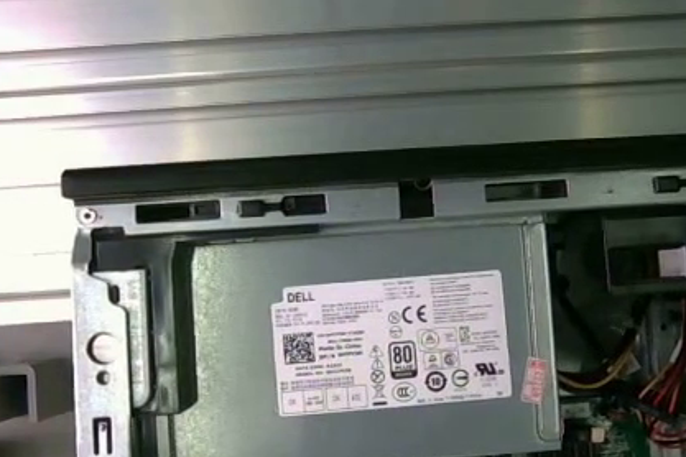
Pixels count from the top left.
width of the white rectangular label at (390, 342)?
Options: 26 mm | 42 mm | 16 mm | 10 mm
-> 42 mm
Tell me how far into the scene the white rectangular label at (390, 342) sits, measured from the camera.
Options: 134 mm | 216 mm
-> 216 mm
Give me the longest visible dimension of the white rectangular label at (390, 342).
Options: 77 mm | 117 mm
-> 77 mm
